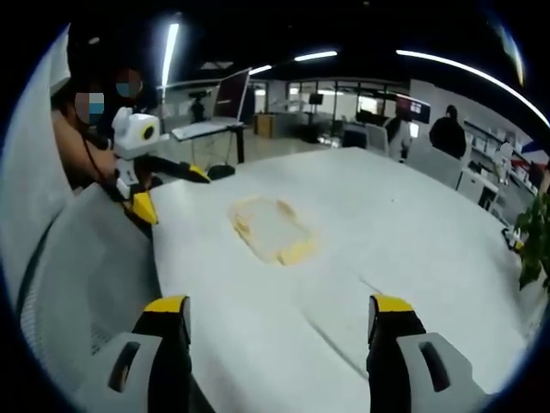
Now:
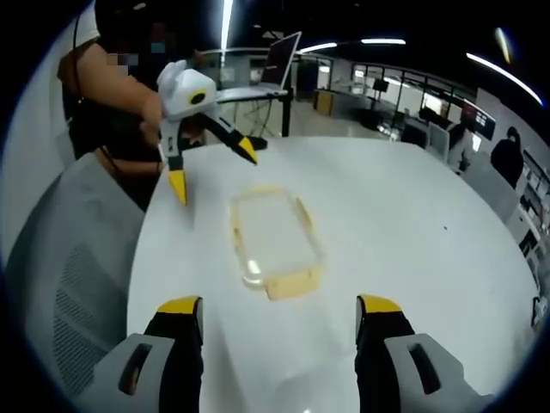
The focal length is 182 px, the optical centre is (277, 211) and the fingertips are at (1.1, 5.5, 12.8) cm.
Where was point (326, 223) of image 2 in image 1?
[307, 214]
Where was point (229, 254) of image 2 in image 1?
[242, 245]
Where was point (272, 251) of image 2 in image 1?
[274, 237]
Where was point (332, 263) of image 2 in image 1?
[320, 237]
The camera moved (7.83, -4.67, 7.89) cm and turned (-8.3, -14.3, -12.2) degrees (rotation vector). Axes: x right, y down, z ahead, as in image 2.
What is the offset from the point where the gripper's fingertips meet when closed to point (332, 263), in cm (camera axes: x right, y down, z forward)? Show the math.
Same point in image 1: (320, 237)
Lens distortion: too large to triangulate
Depth ≈ 22.4 cm
Right of the camera ≈ 7.2 cm
Down from the camera ≈ 6.8 cm
Offset = (right, down, depth) − fingertips = (7.2, 6.8, 22.4) − (1.1, 5.5, 12.8) = (6.1, 1.3, 9.6) cm
If I closed now, would that point be between the fingertips? no
